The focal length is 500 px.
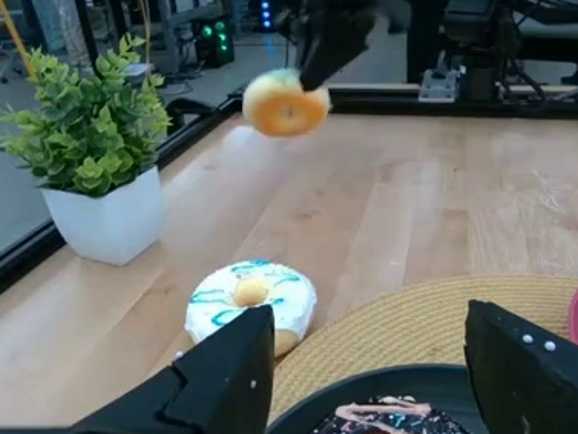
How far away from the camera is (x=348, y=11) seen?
436 millimetres

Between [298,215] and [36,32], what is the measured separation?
170.79 inches

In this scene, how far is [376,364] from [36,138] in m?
0.287

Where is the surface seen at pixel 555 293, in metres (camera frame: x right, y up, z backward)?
(0.190, -0.054, -0.339)

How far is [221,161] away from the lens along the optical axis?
61.7 cm

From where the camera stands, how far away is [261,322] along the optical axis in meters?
0.094

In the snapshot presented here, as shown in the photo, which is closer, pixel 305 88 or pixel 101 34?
pixel 305 88

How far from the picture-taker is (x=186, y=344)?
339 mm

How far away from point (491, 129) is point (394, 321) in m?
0.415

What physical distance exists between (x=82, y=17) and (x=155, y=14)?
0.509 meters

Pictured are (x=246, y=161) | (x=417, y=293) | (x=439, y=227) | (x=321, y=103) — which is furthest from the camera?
(x=246, y=161)

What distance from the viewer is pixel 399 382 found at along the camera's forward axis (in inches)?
10.34

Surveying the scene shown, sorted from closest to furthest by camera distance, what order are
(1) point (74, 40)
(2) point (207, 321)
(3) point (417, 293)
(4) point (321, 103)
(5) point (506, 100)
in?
(2) point (207, 321)
(3) point (417, 293)
(4) point (321, 103)
(5) point (506, 100)
(1) point (74, 40)

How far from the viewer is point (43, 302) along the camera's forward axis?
1.287 feet

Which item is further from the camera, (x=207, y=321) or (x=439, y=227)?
(x=439, y=227)

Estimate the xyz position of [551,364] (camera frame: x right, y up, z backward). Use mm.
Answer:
(39, -22, -70)

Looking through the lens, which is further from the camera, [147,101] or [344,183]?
[344,183]

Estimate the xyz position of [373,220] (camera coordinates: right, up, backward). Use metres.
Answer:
(0.079, -0.003, -0.460)

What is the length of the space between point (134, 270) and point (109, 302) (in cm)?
4.1

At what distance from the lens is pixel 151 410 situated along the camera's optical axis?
0.062 m

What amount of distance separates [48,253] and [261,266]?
218 millimetres

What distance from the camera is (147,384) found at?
70 mm

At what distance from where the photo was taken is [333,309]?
355mm
